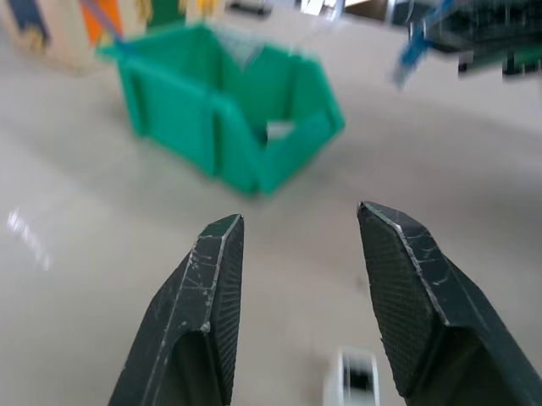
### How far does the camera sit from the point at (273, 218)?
Approximately 23.8 centimeters.

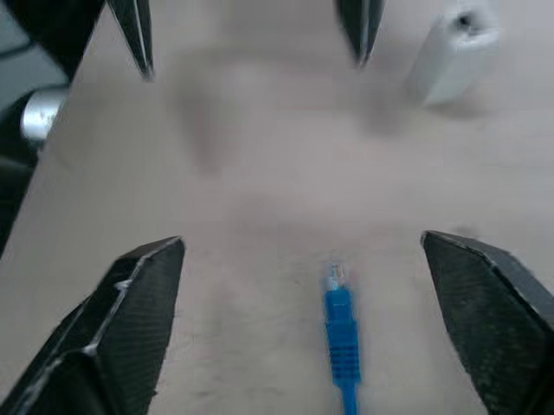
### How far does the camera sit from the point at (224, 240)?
Approximately 13.5 centimeters.

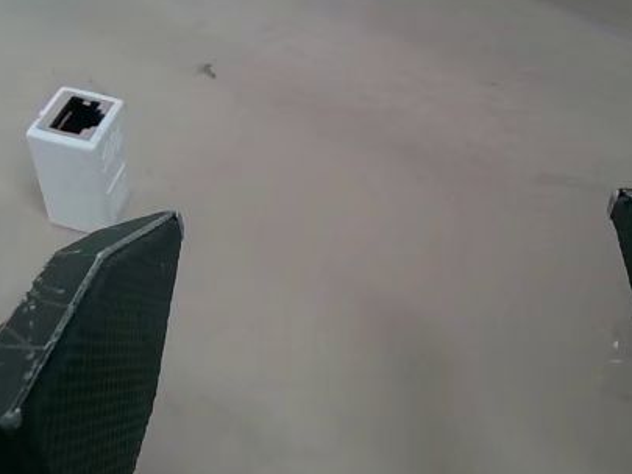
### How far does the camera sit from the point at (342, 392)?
Approximately 14.3 centimeters.

